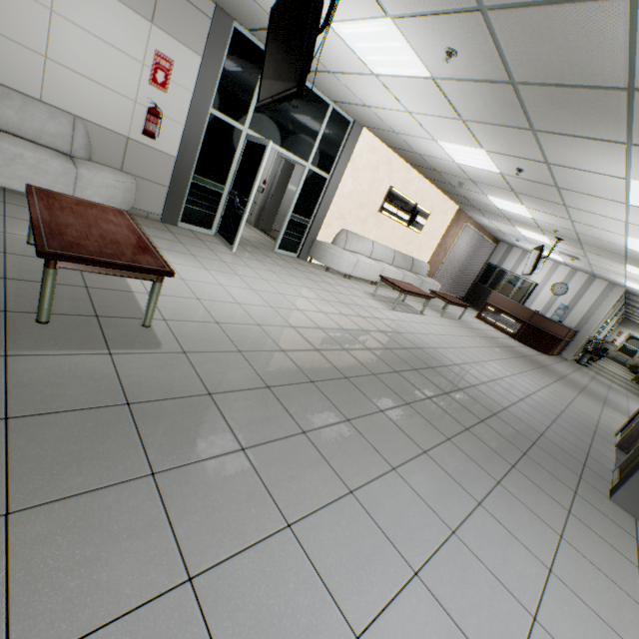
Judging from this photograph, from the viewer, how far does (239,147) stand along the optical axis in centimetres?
586

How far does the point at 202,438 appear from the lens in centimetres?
183

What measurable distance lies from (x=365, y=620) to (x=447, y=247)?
41.9 feet

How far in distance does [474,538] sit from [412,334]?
420cm

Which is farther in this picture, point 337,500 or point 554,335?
point 554,335

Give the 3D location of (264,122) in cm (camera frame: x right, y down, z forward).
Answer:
(-103, -366, 593)

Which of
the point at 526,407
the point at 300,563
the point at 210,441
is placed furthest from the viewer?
the point at 526,407

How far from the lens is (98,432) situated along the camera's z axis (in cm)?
160

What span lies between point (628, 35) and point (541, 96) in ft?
3.63

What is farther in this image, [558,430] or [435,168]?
[435,168]

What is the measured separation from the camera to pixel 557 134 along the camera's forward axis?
12.6ft

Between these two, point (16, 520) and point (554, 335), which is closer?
point (16, 520)

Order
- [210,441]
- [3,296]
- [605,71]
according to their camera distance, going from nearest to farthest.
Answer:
[210,441] < [3,296] < [605,71]

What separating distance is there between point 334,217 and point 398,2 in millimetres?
5204

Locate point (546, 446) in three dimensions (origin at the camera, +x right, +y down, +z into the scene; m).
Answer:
(2.76, 1.55, 3.88)

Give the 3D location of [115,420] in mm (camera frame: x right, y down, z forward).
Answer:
(-1088, 540, 1702)

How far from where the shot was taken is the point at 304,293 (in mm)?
5449

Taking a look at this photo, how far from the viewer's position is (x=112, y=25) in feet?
13.6

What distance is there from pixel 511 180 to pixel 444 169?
178 cm

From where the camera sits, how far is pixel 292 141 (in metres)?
6.45

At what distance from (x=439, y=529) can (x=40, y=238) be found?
122 inches

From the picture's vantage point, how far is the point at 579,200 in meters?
5.55

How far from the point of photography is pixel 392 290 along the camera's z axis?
10.0 m
